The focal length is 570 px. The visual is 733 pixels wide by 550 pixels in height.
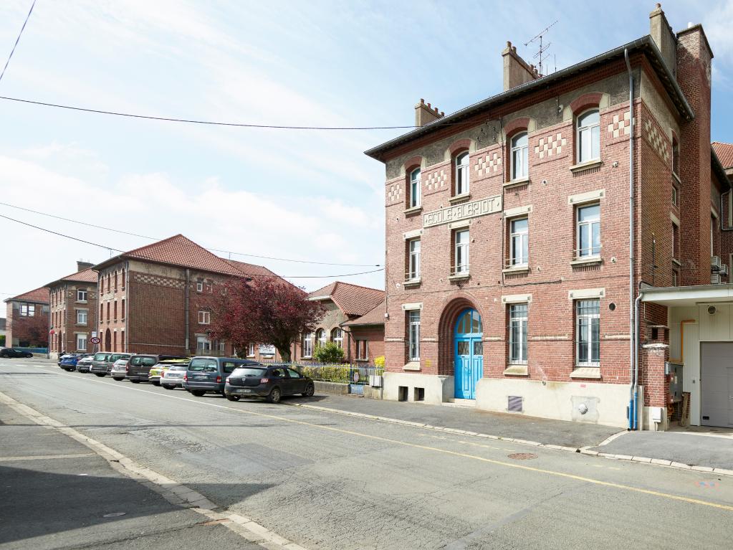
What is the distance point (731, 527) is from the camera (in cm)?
650

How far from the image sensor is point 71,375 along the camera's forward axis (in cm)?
3715

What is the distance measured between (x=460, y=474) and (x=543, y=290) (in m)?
10.0

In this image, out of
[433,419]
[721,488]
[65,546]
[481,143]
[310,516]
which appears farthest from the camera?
[481,143]

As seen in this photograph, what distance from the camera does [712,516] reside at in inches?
274

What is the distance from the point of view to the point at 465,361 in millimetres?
20971

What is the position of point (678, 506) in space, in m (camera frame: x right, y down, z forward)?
(4.06, 3.01, 7.43)

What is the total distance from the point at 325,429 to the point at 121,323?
129ft

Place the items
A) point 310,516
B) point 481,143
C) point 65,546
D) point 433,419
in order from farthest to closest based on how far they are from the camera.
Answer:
point 481,143
point 433,419
point 310,516
point 65,546

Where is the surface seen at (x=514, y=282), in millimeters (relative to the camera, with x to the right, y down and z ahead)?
(4853, 236, 18784)

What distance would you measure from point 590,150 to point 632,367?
6.65 meters

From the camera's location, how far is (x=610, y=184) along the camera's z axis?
54.7ft

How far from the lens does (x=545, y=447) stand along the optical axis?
13.0 metres

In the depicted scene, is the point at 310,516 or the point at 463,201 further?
the point at 463,201

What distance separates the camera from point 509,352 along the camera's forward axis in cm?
1891

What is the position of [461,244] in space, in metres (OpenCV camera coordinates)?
(3.47, -1.13, 20.97)

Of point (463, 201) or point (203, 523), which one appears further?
point (463, 201)

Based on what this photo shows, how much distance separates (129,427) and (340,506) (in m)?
8.40

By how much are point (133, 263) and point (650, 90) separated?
134 feet

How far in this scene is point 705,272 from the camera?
1960 cm

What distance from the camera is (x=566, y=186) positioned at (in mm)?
17691

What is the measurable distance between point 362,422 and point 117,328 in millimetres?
38970

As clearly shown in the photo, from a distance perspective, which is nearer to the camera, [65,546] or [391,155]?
[65,546]
